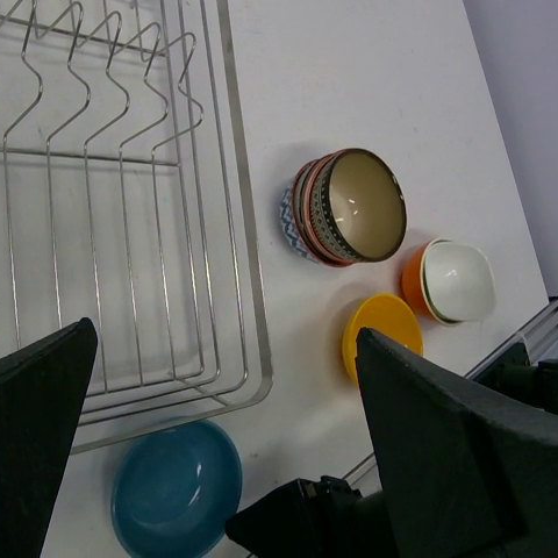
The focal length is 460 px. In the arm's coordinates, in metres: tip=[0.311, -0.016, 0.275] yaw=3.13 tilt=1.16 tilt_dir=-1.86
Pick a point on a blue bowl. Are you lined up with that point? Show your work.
Blue bowl: at (178, 481)
Going straight down, the gripper lands at: (61, 354)
Offset right in the image ≈ 0.109 m
Offset up in the image ≈ -0.110 m
Image right, in the arm's axes = (cos(yaw), sin(yaw)) = (cos(3.13), sin(3.13)) = (-1.000, 0.012)
Image up, in the arm's axes = (-sin(yaw), cos(yaw)) = (-0.012, -1.000)
Move = offset right × image right + offset up × image up = 0.109 × (-1.000, 0.012) + (-0.110) × (-0.012, -1.000) = (-0.108, 0.111) m
Target = tip + move = (0.311, -0.016) + (-0.108, 0.111) = (0.203, 0.095) m
Distance to move = √((-0.108)² + 0.111²) = 0.155 m
Lined up (within 0.02 m)? 0.155 ≥ 0.02, so no
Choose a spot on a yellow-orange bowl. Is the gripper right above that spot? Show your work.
Yellow-orange bowl: at (381, 313)
Going straight down, the gripper lands at: (61, 354)
Offset right in the image ≈ 0.352 m
Offset up in the image ≈ 0.060 m
Image right, in the arm's axes = (cos(yaw), sin(yaw)) = (cos(3.13), sin(3.13)) = (-1.000, 0.012)
Image up, in the arm's axes = (-sin(yaw), cos(yaw)) = (-0.012, -1.000)
Move = offset right × image right + offset up × image up = 0.352 × (-1.000, 0.012) + 0.060 × (-0.012, -1.000) = (-0.353, -0.056) m
Target = tip + move = (0.311, -0.016) + (-0.353, -0.056) = (-0.042, -0.072) m
Distance to move = √((-0.353)² + (-0.056)²) = 0.357 m
Lined up (within 0.02 m)? 0.357 ≥ 0.02, so no
